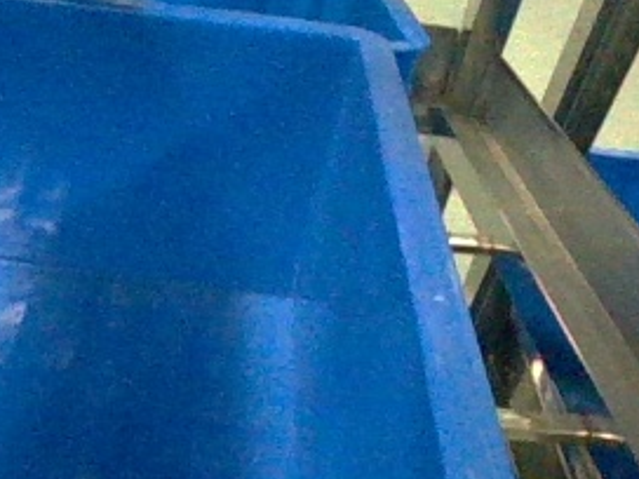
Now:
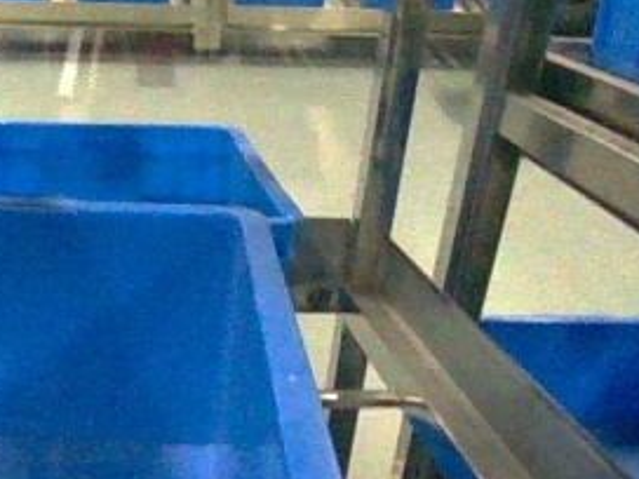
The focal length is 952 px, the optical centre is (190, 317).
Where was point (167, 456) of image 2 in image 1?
[242, 309]
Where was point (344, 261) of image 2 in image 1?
[442, 77]
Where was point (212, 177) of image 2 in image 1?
out of view
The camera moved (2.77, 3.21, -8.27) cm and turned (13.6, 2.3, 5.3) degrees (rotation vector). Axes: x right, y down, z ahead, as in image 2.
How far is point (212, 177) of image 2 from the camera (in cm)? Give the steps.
In image 1: out of view, so can't triangulate
Depth by eye ≈ 100.3 cm
